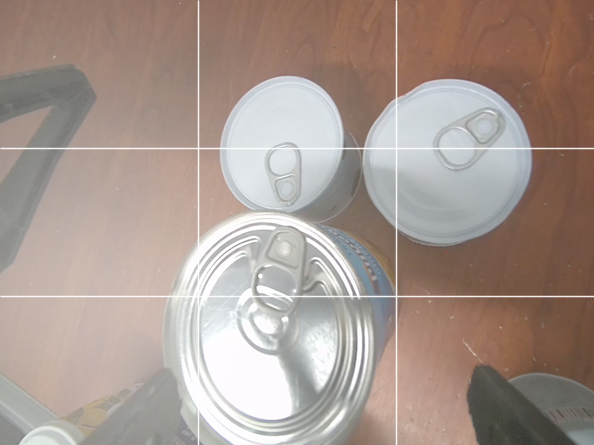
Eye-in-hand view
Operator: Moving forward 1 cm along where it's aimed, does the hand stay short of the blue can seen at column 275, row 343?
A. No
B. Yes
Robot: B. Yes
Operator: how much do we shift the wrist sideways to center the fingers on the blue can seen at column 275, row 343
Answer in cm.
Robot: left by 1.6 cm
